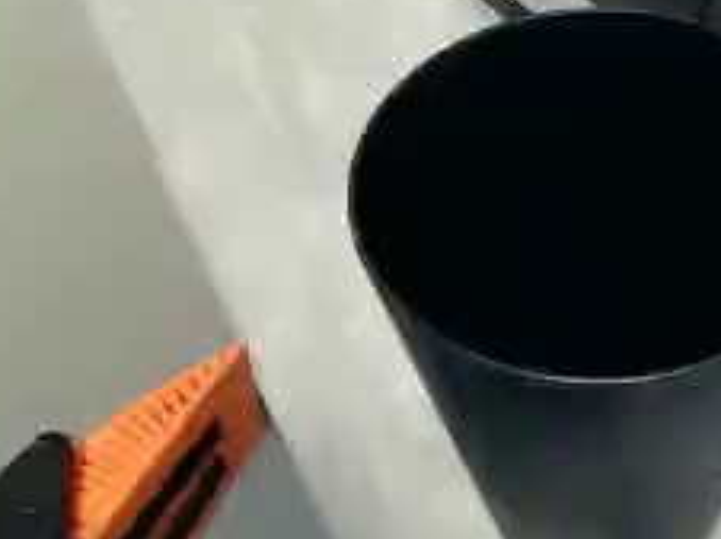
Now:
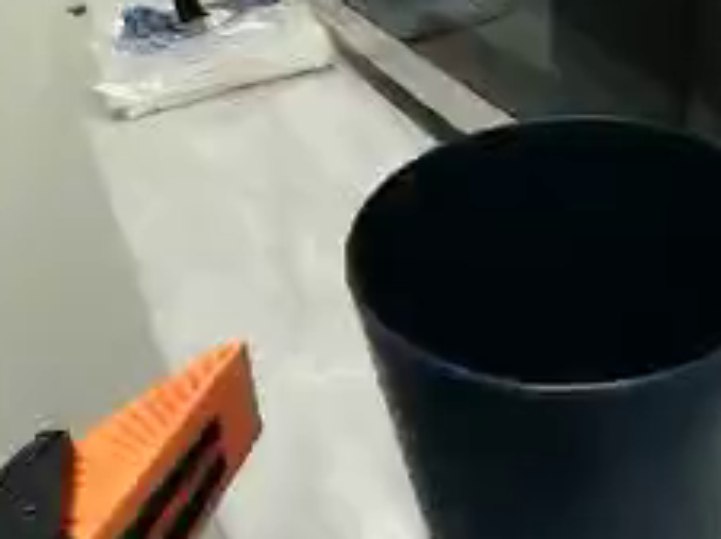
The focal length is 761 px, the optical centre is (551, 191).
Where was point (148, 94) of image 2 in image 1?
out of view
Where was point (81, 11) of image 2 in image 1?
out of view
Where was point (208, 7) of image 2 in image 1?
out of view
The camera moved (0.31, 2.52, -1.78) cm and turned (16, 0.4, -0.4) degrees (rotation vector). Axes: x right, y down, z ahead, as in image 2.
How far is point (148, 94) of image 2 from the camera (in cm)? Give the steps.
In image 1: out of view, so can't triangulate
Depth by eye ≈ 55.9 cm
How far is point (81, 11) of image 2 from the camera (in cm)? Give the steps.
In image 1: out of view, so can't triangulate
Depth by eye ≈ 60.6 cm
